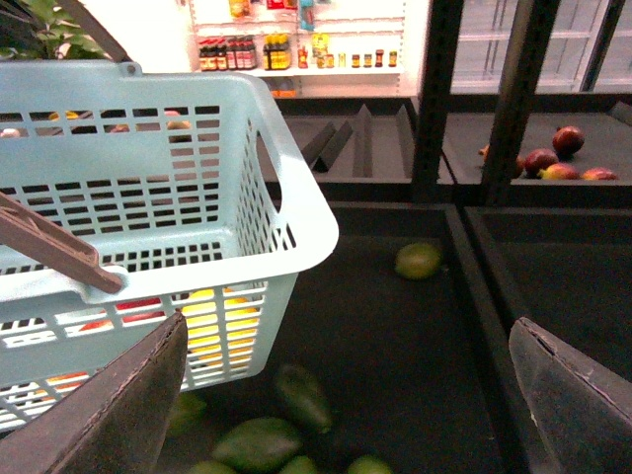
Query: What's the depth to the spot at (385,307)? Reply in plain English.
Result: It's roughly 661 millimetres from the lens.
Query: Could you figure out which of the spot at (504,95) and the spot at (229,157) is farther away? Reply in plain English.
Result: The spot at (504,95), I'd say.
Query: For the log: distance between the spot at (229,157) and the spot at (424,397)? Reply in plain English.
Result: About 400 millimetres apart.
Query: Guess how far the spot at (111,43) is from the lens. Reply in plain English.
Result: 352 millimetres.
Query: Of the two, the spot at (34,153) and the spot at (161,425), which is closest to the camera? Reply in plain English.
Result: Looks like the spot at (161,425).
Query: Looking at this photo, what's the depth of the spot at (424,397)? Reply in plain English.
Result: Roughly 529 millimetres from the viewpoint.
